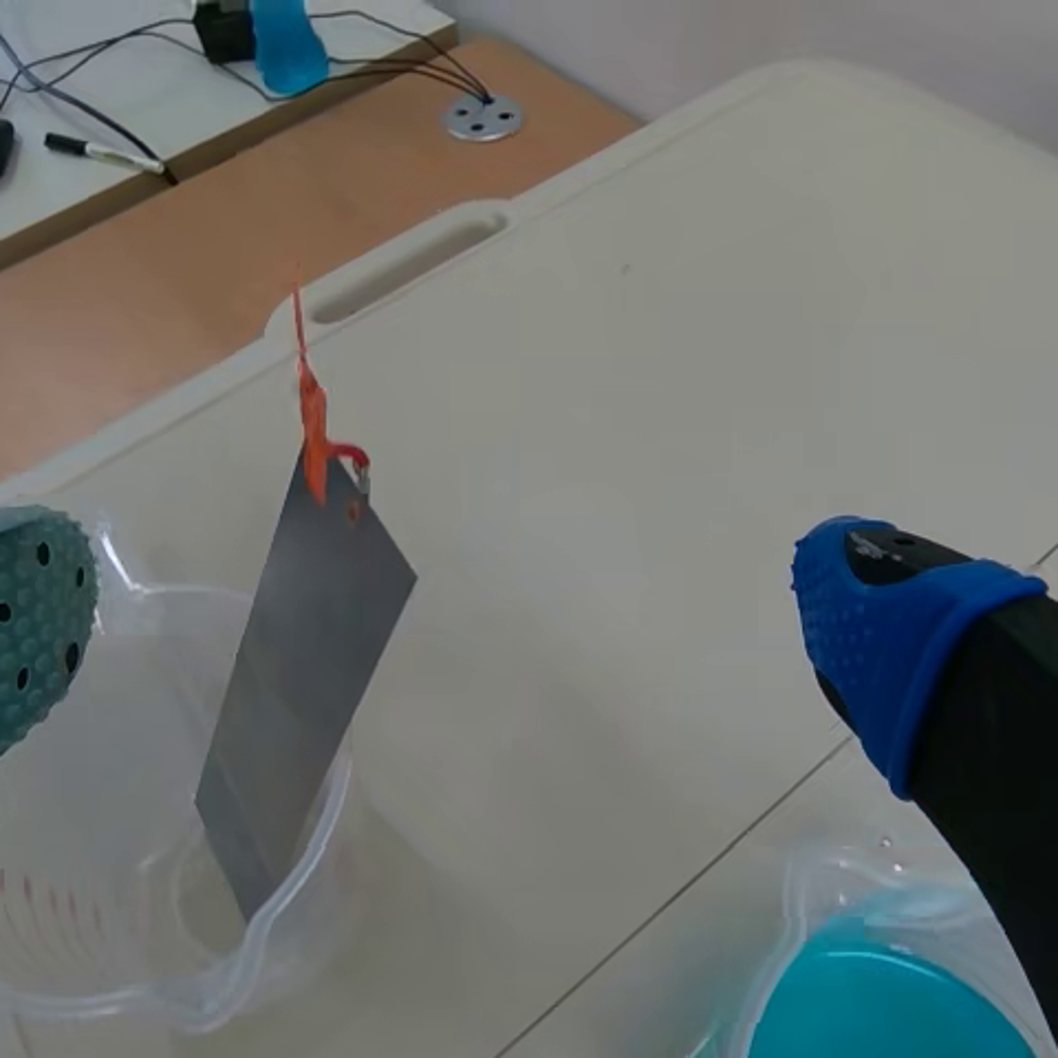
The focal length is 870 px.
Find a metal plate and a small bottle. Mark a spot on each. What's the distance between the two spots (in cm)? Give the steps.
Metal plate: at (483, 122), depth ≈ 80.3 cm
Small bottle: at (294, 60), depth ≈ 81.7 cm
Offset in the image plane ≈ 19.4 cm
Depth offset = 81.7 − 80.3 = 1.4 cm
Distance = √(offset in the image plane² + depth offset²) = √(19.4² + 1.4²) = 19.5 cm
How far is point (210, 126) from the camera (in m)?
0.80
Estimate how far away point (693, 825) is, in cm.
25.1
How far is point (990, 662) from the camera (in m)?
0.08
